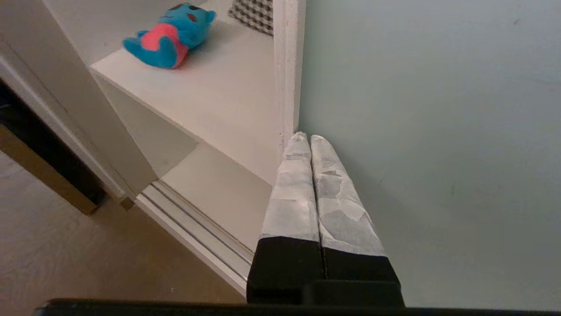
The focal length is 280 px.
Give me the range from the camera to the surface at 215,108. 51.1cm
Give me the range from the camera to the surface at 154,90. 54.1cm
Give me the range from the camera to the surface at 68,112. 64.2cm
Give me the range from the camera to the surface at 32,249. 90.9cm
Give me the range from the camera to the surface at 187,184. 96.7cm
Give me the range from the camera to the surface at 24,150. 70.8cm
